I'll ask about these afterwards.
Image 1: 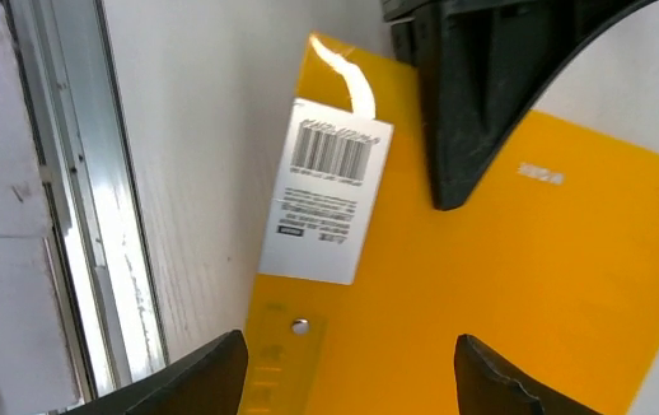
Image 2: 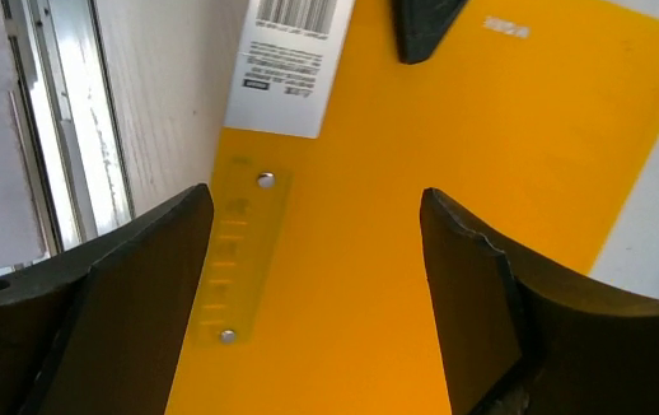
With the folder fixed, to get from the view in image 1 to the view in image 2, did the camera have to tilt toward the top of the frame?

no

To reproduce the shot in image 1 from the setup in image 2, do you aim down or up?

up

